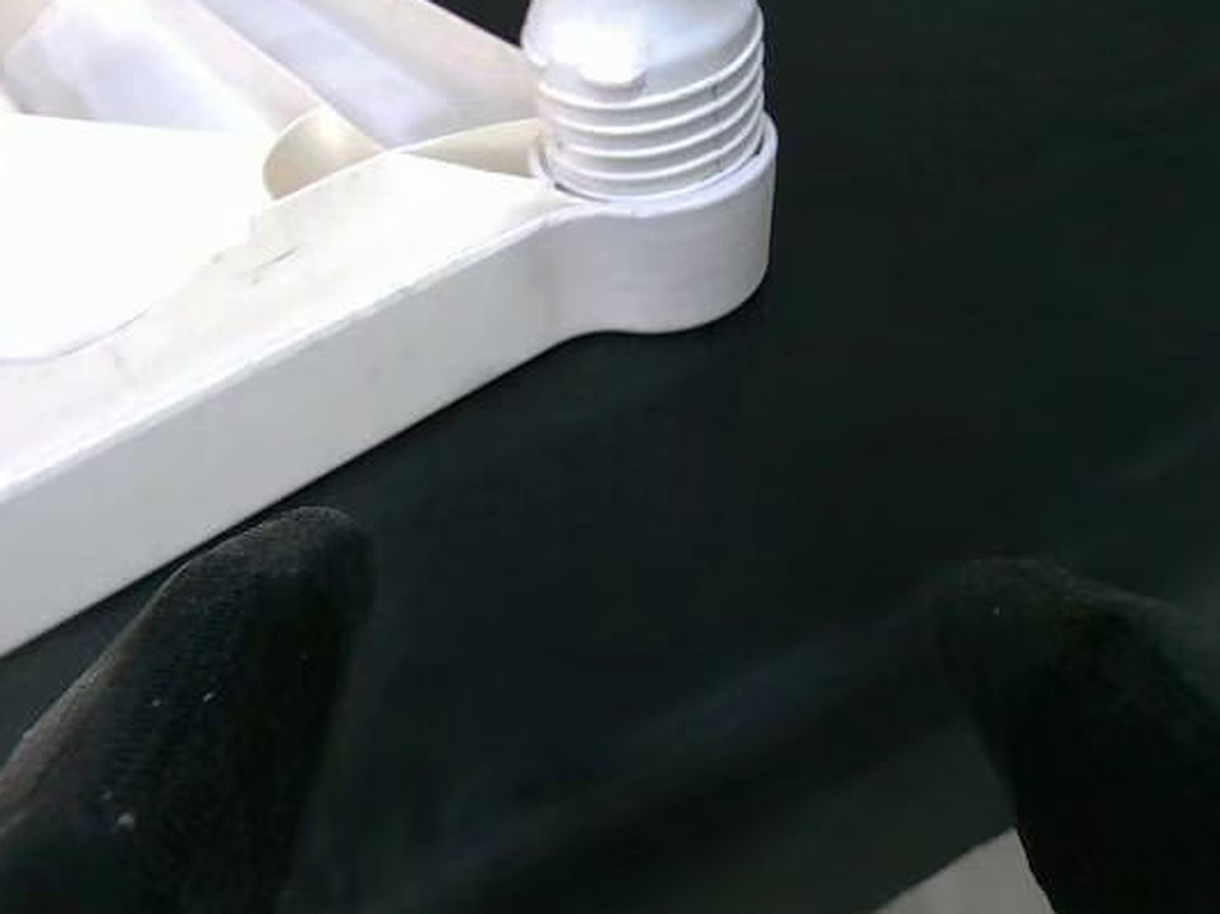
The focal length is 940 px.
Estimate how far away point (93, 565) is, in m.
0.174
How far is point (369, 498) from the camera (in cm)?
19.2
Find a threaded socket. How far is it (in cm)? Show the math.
Pixel: (650, 134)
Endpoints: (538, 160), (763, 93)
Size in the image = √((763 − 538)² + (160 − 93)²) = 235 px
Real size ≈ 4.8 cm
Depth = focal length × real size / size in the image = 940 × 4.8 / 235 = 19.2 cm
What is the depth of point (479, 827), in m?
0.151
